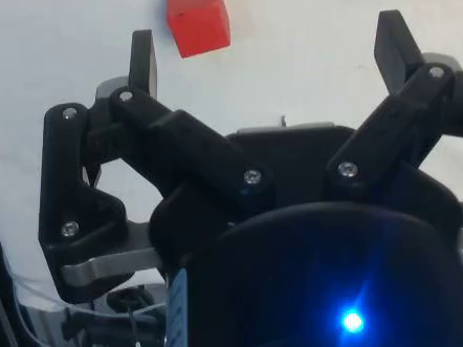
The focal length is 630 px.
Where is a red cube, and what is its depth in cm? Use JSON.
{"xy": [198, 20], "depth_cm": 58.7}
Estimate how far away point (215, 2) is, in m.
0.58
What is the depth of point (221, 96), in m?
0.71
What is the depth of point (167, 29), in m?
0.65
